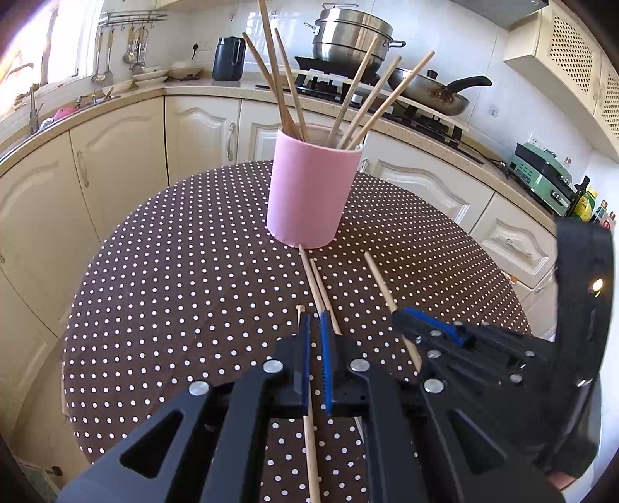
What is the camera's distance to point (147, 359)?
0.133 meters

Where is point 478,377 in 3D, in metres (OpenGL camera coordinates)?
(0.084, -0.060, -0.087)

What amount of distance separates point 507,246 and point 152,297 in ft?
2.909

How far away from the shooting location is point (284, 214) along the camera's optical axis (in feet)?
0.736

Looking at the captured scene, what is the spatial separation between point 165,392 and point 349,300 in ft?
0.561

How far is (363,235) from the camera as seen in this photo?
28.9 centimetres

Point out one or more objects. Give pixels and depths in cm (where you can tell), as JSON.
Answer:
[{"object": "chopstick", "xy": [310, 437], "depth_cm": 12.4}, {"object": "steel pot", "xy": [350, 35]}, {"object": "frying pan", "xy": [430, 90], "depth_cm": 52.8}, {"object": "dark kettle", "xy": [228, 58]}, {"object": "round dotted table", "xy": [174, 279], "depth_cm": 18.6}, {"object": "pink cup", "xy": [307, 190], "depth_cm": 19.9}]

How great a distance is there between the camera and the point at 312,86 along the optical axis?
0.692 m

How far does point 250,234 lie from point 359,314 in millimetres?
138

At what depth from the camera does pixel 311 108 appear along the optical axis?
56.4cm

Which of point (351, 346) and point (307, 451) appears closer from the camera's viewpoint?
point (351, 346)

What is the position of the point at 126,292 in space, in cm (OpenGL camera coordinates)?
(-16.4, -3.0, -16.3)

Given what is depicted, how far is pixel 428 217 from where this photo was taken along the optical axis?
0.369 metres

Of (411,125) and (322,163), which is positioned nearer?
(322,163)

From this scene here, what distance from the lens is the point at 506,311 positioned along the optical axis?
25.0 centimetres

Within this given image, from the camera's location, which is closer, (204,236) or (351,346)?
(351,346)

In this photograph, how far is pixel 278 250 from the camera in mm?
238

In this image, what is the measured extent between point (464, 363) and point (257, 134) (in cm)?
77.8
